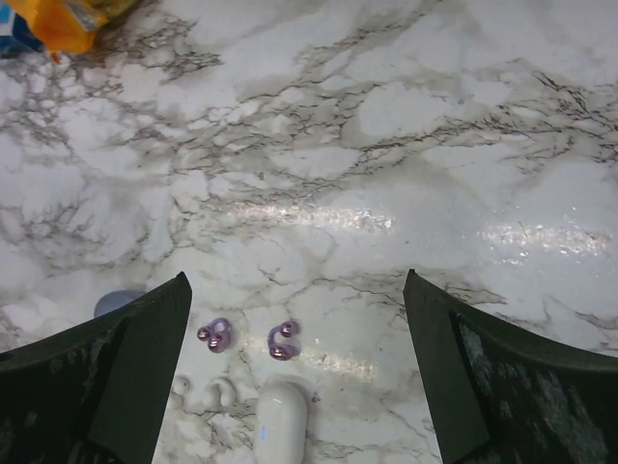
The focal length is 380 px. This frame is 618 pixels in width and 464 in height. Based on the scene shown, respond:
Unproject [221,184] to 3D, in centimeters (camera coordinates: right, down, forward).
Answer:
(-8.0, -4.4, 33.6)

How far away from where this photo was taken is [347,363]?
283 mm

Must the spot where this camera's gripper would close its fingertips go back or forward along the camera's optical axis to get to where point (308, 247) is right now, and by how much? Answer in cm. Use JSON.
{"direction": "forward", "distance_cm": 15.2}

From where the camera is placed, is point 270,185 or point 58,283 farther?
point 58,283

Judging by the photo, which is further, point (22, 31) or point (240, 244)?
point (22, 31)

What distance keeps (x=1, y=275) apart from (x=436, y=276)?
18.98 inches

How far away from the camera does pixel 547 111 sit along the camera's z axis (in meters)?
0.248

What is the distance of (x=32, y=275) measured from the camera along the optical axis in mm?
419

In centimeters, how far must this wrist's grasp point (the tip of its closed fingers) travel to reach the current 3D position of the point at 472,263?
15.8

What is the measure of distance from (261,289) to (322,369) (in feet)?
0.262

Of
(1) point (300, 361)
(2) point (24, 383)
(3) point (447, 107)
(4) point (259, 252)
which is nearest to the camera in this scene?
(2) point (24, 383)

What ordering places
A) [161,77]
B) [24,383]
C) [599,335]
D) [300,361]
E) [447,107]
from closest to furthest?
[24,383] < [599,335] < [447,107] < [300,361] < [161,77]

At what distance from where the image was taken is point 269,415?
0.277m

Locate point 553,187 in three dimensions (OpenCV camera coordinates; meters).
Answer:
(0.157, -0.030, 0.243)

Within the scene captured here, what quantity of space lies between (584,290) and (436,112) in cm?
15.2

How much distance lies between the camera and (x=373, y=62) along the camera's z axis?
0.966 feet

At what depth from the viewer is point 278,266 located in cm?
31.0

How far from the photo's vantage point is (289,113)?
12.49 inches

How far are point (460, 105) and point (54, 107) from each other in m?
0.433

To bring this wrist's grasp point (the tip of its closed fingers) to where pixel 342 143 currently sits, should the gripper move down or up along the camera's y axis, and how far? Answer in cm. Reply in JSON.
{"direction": "up", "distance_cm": 9.1}

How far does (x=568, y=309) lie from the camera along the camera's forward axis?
235 millimetres

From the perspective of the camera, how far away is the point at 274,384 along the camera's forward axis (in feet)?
0.964

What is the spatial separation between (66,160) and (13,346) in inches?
8.54

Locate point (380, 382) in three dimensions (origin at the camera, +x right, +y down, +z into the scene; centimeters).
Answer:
(5.0, 10.7, 27.3)

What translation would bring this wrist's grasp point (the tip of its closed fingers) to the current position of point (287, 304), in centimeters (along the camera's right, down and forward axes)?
(-1.3, 3.7, 15.5)

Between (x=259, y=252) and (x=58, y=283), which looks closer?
(x=259, y=252)

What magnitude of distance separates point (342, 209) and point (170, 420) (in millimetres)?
242
